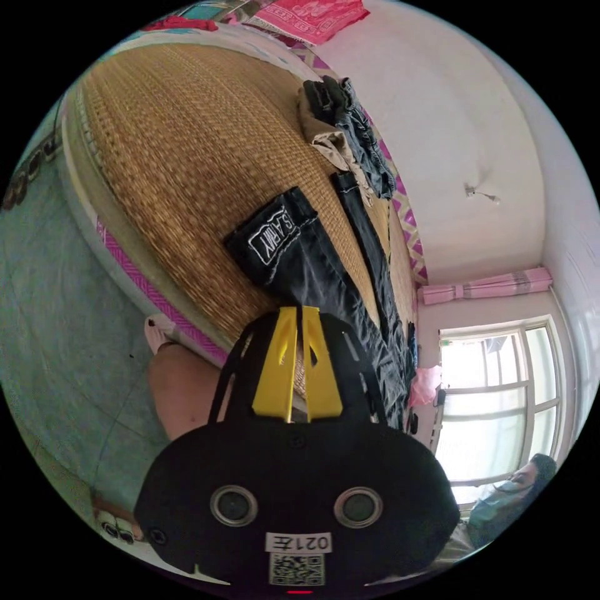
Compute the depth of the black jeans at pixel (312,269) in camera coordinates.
The black jeans at pixel (312,269) sits about 11.1 inches away.

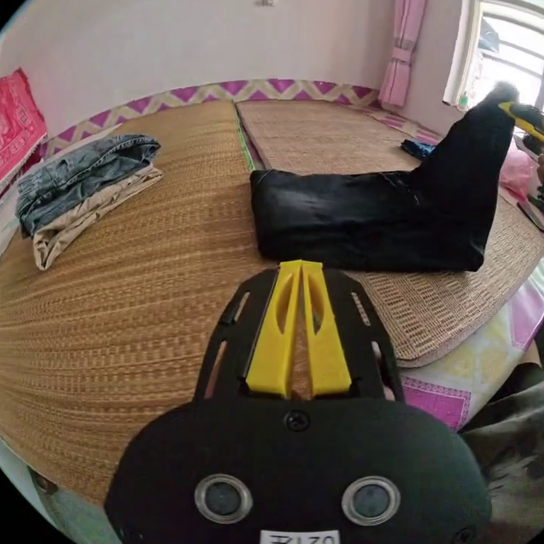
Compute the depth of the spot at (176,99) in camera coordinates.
The spot at (176,99) sits about 60.1 inches away.

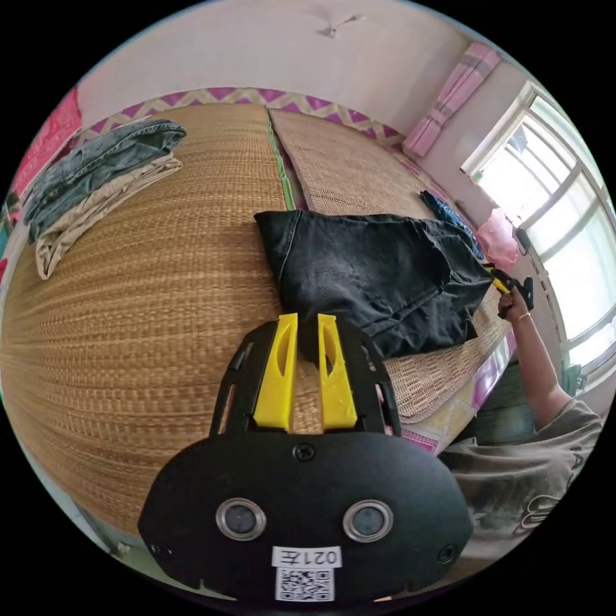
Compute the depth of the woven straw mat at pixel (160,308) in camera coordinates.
The woven straw mat at pixel (160,308) sits about 7.8 inches away.

